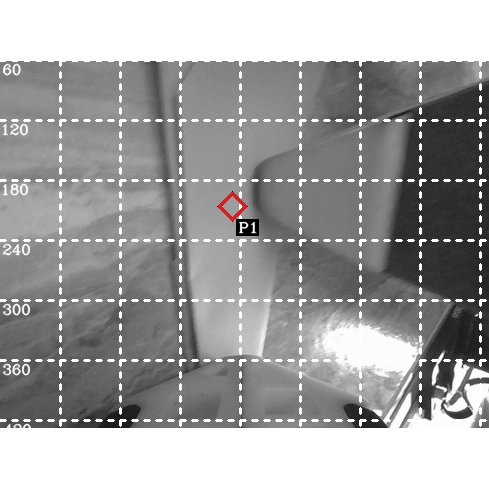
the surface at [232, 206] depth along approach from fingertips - 1.9 cm
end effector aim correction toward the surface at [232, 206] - Left 0.3 cm / up 4.5 cm
